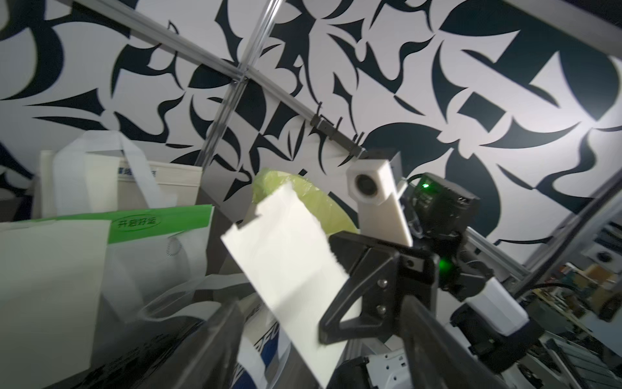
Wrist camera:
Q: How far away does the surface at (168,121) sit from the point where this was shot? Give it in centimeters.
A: About 66.5 centimeters
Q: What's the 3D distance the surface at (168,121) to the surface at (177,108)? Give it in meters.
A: About 0.045 meters
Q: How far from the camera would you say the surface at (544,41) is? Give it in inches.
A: About 20.4 inches
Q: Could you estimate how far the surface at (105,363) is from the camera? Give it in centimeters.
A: About 28.5 centimeters
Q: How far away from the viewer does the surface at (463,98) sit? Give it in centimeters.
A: About 58.2 centimeters
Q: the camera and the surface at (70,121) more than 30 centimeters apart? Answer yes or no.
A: Yes
